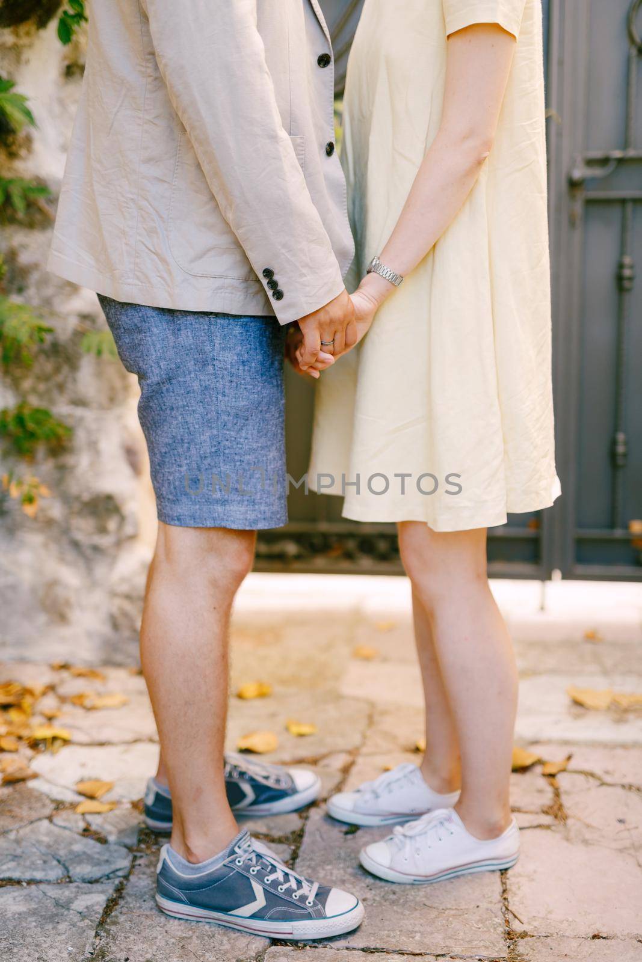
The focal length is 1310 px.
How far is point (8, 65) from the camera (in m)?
2.408
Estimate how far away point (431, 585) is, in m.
1.831
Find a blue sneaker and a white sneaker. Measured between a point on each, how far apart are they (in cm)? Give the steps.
Blue sneaker: pixel (252, 894), depth: about 174.3 cm
White sneaker: pixel (438, 851), depth: about 184.8 cm
Offset in the image plane: about 25.8 cm
Depth offset = 184.8 - 174.3 = 10.5 cm
Total distance = sqrt(offset in the image plane^2 + depth offset^2) = sqrt(25.8^2 + 10.5^2) = 27.9 cm
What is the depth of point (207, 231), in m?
1.672
